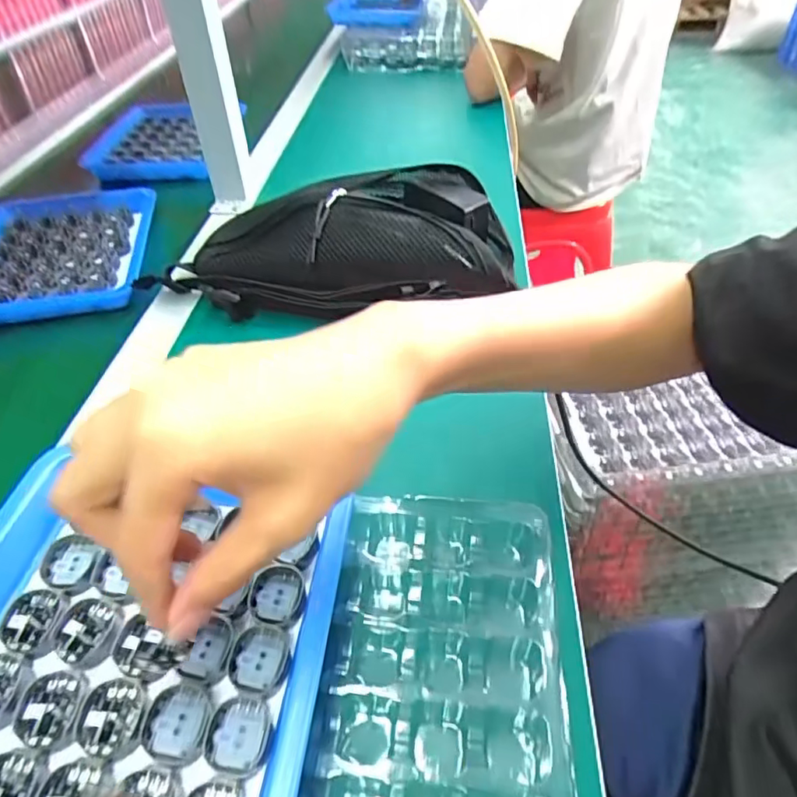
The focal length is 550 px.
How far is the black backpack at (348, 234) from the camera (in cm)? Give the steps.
Endpoints: (135, 286), (504, 229)
Physical size ≈ 32.8 cm
Size in pixels = √((504 - 135)² + (286 - 229)²) = 373 px
Distance from the camera = focal length × physical size / size in pixels = 550 × 32.8 / 373 = 48.4 cm
